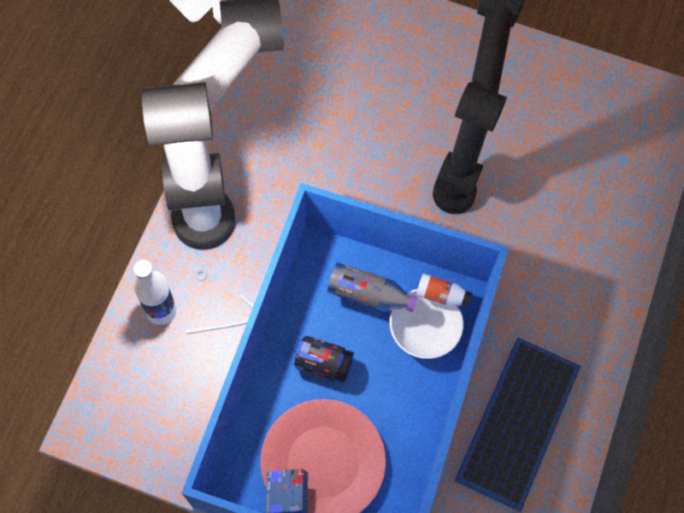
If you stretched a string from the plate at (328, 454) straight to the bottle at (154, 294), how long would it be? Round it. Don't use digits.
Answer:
forty-three centimetres
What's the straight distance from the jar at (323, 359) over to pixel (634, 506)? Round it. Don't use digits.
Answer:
one hundred thirteen centimetres
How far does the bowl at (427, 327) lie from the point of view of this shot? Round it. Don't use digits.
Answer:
two hundred seven centimetres
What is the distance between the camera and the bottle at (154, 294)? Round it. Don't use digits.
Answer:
one hundred ninety-three centimetres
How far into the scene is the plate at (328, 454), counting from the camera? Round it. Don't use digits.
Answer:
one hundred ninety-eight centimetres
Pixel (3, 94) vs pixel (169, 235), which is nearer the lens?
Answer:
pixel (169, 235)
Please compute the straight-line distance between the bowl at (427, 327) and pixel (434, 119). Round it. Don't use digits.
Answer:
forty-six centimetres
